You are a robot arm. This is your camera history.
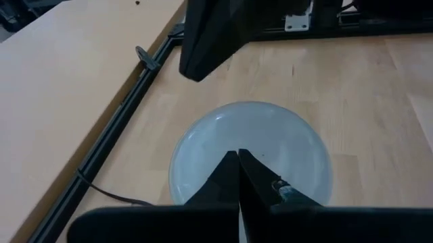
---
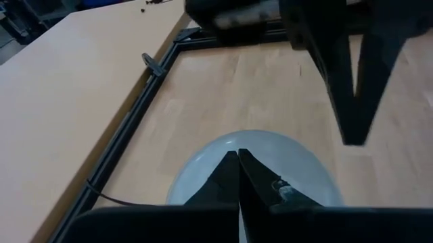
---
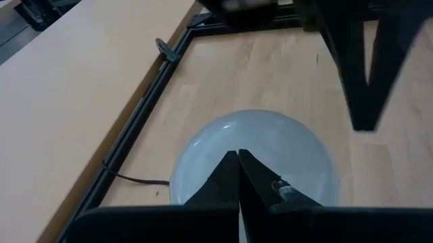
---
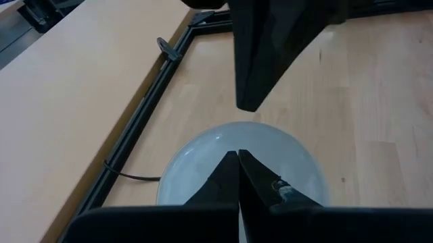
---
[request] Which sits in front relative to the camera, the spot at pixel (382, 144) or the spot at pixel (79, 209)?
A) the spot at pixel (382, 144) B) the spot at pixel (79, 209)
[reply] A
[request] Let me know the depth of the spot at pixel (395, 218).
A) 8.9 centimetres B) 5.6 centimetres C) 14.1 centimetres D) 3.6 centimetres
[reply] D
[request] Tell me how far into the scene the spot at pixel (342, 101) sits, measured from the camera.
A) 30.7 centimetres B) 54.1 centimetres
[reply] A
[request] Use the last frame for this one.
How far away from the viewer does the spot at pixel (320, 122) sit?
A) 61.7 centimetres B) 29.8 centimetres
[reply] B
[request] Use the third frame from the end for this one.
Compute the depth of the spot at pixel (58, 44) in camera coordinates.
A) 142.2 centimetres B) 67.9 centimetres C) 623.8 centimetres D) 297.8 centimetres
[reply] B
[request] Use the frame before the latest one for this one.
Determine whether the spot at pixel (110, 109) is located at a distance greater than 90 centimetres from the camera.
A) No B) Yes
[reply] A
